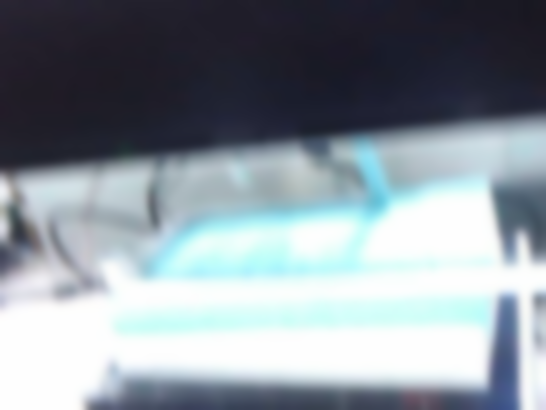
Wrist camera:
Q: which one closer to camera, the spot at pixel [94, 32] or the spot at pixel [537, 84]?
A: It's the spot at pixel [537, 84].
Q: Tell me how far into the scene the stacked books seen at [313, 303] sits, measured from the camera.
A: 40.1cm or so.
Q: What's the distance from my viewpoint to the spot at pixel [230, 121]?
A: Its depth is about 43.0cm.
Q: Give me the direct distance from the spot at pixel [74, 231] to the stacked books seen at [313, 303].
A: It's about 40.4cm.
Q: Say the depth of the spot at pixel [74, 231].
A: I'd say 72.6cm.
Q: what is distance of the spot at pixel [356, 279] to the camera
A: It's roughly 40.4cm from the lens.
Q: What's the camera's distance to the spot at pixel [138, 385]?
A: Around 44.1cm.
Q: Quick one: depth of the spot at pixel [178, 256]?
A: It's roughly 50.0cm from the lens.
